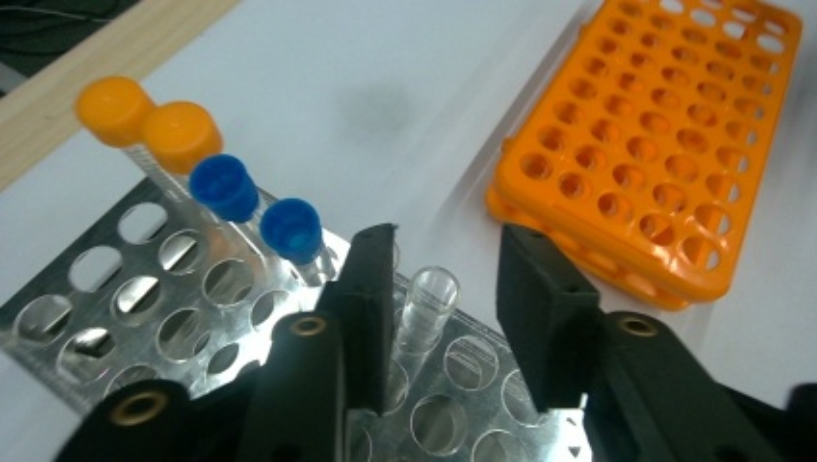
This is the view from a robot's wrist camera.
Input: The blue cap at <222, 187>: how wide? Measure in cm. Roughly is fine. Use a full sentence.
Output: To grasp the blue cap at <222, 187>, the gripper must open about 2cm.
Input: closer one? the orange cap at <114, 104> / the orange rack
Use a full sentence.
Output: Of the orange cap at <114, 104> and the orange rack, nearest the camera position is the orange cap.
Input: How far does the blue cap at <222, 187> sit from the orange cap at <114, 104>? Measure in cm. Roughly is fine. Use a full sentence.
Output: The distance separating the orange cap at <114, 104> and the blue cap at <222, 187> is roughly 5cm.
